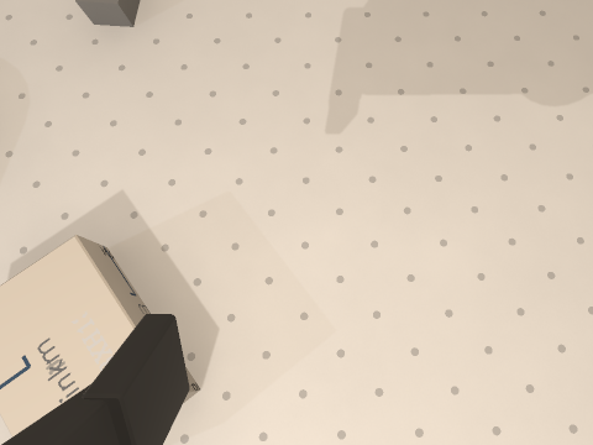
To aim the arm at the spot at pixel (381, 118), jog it 0mm left and 27mm up.
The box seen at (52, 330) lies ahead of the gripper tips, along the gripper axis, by 62mm.
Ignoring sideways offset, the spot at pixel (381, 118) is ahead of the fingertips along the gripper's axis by 157mm.
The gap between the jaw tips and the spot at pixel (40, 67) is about 260mm.
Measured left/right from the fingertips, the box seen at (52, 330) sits 135mm left.
